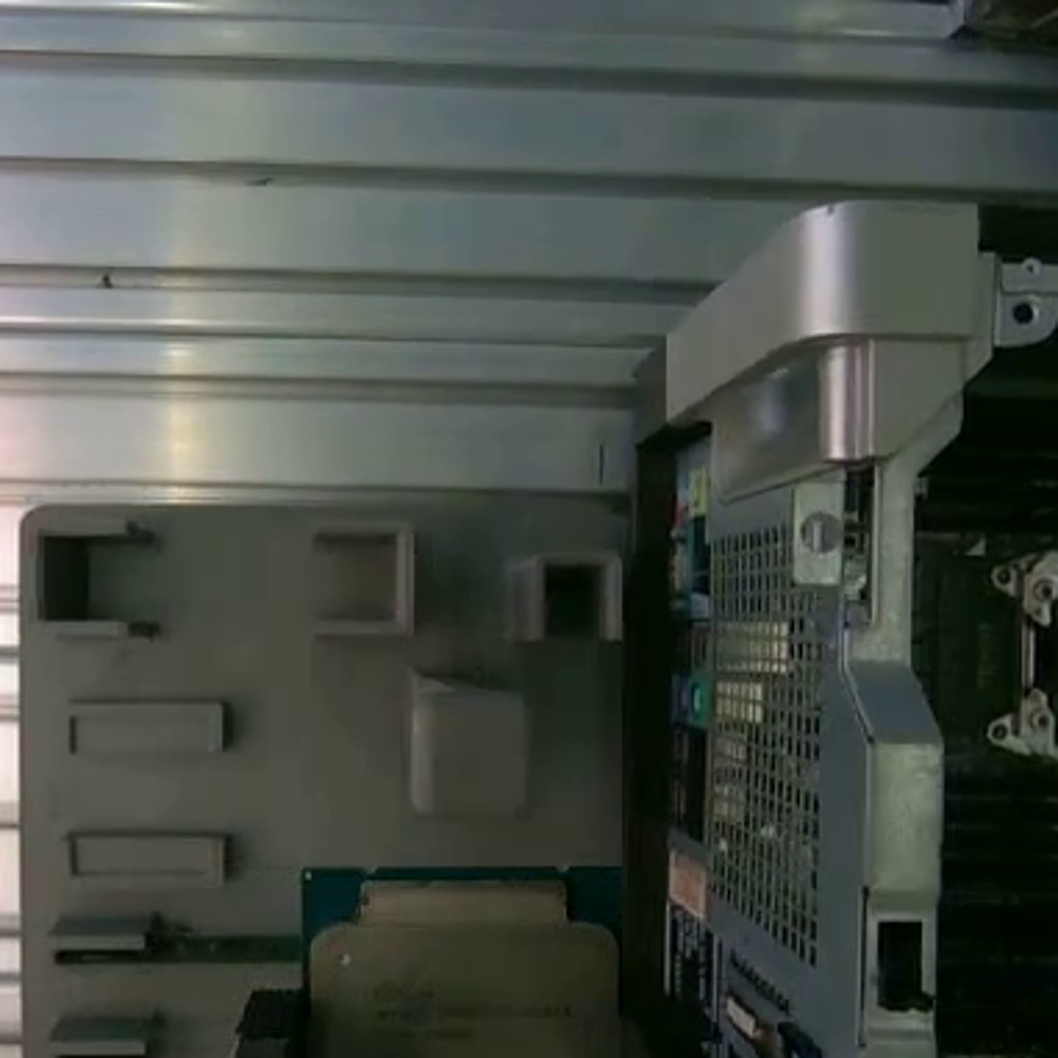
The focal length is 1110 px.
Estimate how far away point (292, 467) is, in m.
0.40
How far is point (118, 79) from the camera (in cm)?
40.3
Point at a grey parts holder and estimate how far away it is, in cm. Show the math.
Position in the image: (273, 695)
Edge pixels: (20, 787), (620, 787)
Span in pixels = 620 - 20 = 600 px
True span ≈ 21.5 cm
Distance from the camera = focal length × true span / span in pixels = 1110 × 21.5 / 600 = 39.8 cm
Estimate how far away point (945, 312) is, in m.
0.24
